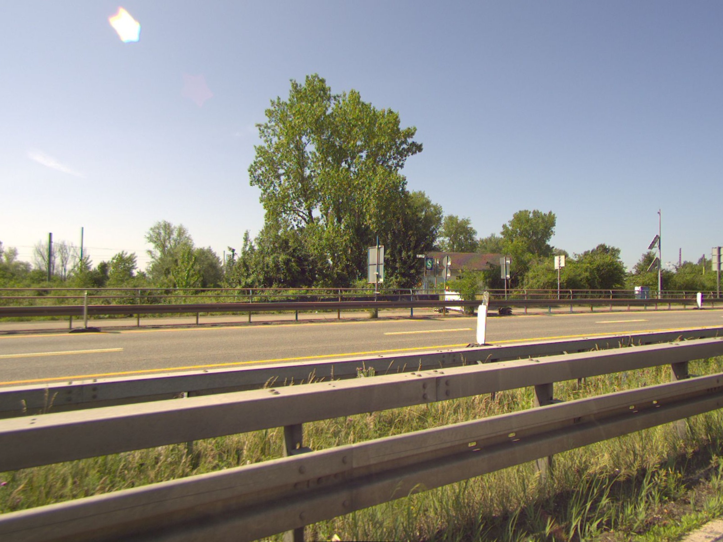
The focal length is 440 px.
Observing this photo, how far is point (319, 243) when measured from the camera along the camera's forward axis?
29543 millimetres

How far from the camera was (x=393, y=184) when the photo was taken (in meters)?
26.6

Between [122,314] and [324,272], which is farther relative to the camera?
[324,272]

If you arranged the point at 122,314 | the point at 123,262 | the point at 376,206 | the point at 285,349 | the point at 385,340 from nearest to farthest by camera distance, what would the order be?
the point at 285,349 < the point at 385,340 < the point at 122,314 < the point at 376,206 < the point at 123,262

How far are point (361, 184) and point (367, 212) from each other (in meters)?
6.25

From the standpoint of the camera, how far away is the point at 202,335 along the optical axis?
13086 mm

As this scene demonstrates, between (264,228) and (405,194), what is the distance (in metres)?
9.27

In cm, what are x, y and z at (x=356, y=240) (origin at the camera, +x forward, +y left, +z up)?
(3037, 34, 199)

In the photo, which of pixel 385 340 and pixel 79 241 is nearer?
pixel 385 340

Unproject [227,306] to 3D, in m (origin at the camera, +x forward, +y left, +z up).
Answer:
(16.88, 5.09, -1.31)

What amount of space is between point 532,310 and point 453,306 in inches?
169

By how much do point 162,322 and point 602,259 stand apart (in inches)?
1293

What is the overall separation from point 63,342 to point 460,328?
12.1 meters

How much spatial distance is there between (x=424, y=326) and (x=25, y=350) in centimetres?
1177

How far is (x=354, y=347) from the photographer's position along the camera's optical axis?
38.1 ft

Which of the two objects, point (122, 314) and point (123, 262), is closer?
point (122, 314)

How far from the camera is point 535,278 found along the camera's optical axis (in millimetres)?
34111

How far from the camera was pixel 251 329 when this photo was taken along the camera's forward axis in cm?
1438

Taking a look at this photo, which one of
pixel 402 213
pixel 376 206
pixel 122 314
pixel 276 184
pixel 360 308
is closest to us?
pixel 122 314

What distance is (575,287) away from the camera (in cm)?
3432

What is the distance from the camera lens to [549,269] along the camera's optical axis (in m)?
34.7

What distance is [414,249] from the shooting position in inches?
1127

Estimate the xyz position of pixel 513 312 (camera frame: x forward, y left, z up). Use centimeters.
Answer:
(2326, -790, -207)
